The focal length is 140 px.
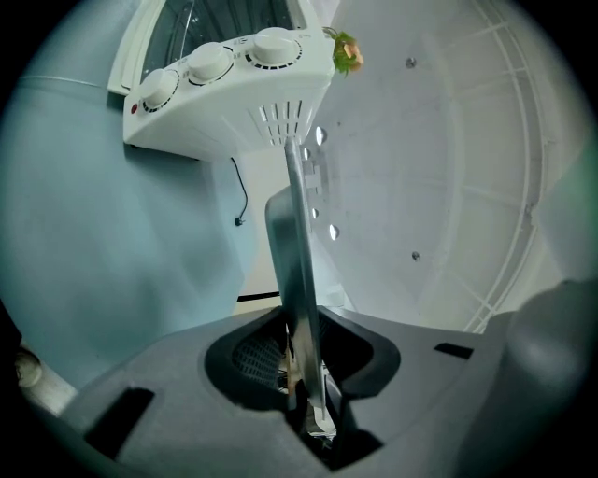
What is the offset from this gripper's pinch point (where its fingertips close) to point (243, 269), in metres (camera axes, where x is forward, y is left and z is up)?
(0.395, 0.215, -0.069)

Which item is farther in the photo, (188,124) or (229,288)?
(229,288)

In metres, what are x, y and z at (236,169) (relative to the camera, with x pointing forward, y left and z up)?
(0.582, 0.282, 0.312)

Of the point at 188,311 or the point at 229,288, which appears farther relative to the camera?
the point at 229,288

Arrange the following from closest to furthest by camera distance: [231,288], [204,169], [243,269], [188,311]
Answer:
1. [188,311]
2. [204,169]
3. [231,288]
4. [243,269]

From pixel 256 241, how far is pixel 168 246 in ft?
1.864

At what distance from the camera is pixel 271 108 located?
5.37 inches

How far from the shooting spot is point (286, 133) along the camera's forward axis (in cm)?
22.9

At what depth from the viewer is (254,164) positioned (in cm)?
66.0

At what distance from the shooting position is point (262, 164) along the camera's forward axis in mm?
665

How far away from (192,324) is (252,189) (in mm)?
661

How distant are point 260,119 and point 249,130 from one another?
1.60 inches

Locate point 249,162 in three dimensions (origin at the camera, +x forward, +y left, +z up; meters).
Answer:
(0.653, 0.252, 0.381)

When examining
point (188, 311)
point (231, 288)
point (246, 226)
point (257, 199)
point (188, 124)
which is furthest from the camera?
point (257, 199)

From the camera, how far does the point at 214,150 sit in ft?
0.785

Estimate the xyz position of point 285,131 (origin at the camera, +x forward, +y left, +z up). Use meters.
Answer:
(0.219, 0.023, 0.192)

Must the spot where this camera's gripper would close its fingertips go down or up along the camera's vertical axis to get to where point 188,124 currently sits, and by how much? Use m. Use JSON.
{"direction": "up", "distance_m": 0.189}

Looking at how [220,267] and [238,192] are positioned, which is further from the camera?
[238,192]

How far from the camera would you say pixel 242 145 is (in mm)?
253

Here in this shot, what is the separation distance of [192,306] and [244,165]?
2.196 ft

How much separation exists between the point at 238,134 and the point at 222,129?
4.0 cm

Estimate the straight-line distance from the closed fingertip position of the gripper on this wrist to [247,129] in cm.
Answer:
25.0

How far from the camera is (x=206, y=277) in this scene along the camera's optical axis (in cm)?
28.0

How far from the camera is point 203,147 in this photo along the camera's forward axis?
20.5 centimetres

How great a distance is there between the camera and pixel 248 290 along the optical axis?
3.260ft

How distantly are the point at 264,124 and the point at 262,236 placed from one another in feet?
2.258
